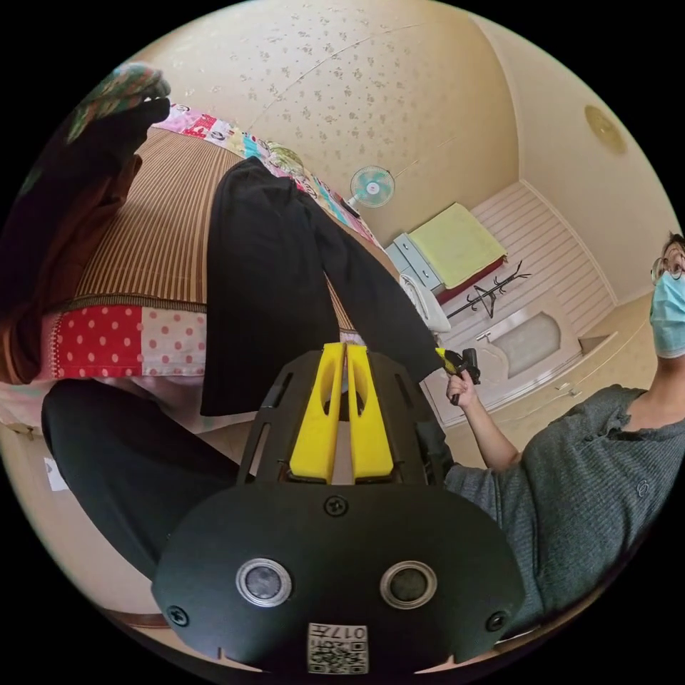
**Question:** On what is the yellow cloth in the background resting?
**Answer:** The yellow cloth is resting on top of a cabinet with drawers.

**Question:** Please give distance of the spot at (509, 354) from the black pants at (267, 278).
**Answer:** 2.96 m

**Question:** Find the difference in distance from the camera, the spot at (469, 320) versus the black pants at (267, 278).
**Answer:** 2.12 m

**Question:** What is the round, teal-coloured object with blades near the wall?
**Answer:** It is an electric fan.

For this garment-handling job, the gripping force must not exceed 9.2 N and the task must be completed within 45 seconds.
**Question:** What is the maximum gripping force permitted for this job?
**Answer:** The maximum permitted gripping force is 9.2 N.

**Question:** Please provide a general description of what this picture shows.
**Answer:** The picture shows a bedroom seen past a black gripper with yellow jaws, with dark trousers laid out on a bed and a masked person in a grey top at the right.

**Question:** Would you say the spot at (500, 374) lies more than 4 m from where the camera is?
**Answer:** no

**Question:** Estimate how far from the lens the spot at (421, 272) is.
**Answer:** 2.45 m

